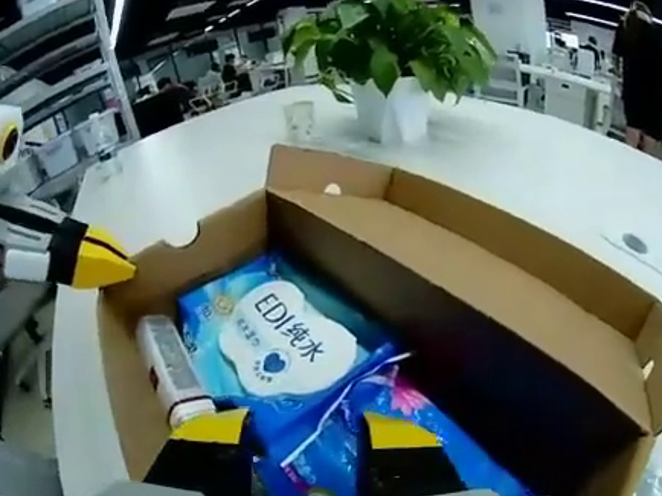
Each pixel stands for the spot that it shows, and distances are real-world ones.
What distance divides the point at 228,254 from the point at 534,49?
5.424m

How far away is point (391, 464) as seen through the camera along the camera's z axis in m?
0.072

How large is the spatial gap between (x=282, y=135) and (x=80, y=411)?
0.703 m

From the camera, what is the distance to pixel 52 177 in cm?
146.5

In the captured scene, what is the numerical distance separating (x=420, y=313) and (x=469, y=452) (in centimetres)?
7.8

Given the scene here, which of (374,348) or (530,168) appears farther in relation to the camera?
(530,168)

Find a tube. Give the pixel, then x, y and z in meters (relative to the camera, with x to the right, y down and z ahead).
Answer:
(167,373), at (-0.102, 0.079, 0.173)

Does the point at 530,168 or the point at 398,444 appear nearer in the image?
the point at 398,444

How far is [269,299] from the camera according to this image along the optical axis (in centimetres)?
23.6

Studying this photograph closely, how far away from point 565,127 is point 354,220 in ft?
2.699

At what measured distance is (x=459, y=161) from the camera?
487 millimetres

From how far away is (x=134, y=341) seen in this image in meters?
0.196

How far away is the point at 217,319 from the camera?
0.229 m

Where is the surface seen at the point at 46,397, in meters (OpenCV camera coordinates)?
(-1.262, 0.663, 0.899)

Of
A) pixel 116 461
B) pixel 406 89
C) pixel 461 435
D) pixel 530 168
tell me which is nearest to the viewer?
pixel 461 435

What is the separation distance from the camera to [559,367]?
0.098 meters

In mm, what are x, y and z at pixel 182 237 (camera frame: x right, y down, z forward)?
(-199, -16, 400)

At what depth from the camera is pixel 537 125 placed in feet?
2.158
